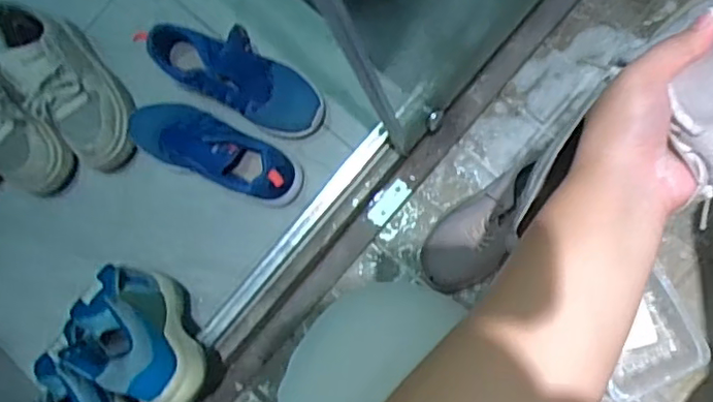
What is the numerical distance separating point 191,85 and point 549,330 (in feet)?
2.482

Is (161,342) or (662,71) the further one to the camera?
(161,342)

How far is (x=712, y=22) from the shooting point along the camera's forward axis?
0.353m

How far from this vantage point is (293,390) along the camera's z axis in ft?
1.372

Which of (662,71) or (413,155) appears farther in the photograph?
(413,155)

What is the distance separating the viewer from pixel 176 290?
0.918 meters

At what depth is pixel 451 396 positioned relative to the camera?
12.08 inches

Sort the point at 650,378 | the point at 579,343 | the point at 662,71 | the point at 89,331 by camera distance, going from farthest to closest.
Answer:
the point at 89,331 → the point at 650,378 → the point at 662,71 → the point at 579,343

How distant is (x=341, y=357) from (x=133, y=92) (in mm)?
706

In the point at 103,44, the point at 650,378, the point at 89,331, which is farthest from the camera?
the point at 103,44

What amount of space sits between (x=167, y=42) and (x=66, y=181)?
263mm

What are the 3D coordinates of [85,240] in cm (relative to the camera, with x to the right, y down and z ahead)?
(-42.5, 6.3, 100.4)

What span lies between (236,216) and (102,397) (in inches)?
13.38

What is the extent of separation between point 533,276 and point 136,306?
61.9cm

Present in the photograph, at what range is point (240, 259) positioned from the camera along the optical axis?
99.4 centimetres

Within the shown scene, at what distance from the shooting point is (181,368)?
767 mm

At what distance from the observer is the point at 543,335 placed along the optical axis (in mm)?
309

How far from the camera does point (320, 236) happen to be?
0.897 meters

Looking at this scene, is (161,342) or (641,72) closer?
(641,72)

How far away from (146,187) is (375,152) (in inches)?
14.85

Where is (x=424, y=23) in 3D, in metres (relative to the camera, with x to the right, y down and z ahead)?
(0.104, -0.267, 0.947)

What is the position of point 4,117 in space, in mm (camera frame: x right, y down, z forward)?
(-510, -119, 948)

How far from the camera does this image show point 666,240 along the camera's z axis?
82.2cm
